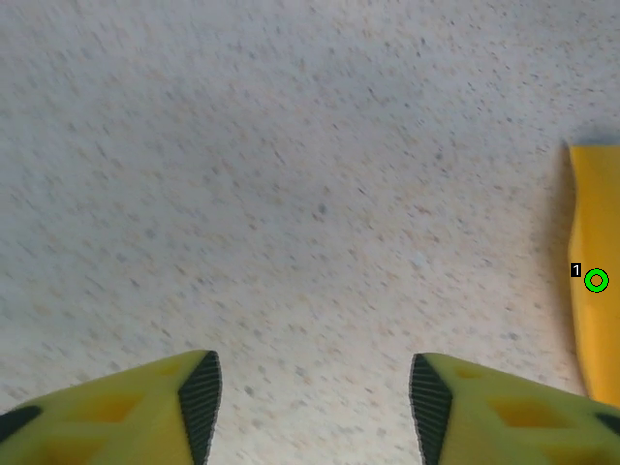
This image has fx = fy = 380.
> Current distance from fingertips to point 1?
22.4cm
